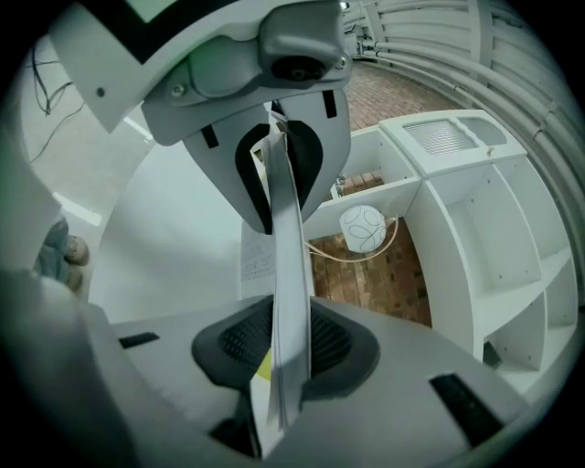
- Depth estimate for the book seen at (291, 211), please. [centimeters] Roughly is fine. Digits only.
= 11
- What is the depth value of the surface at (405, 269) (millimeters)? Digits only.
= 443
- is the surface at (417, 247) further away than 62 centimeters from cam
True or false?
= False
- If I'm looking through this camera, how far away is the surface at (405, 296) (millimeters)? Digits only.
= 407
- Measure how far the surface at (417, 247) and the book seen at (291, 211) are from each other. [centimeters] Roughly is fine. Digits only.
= 54
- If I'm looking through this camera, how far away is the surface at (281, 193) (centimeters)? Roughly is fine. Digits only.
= 11
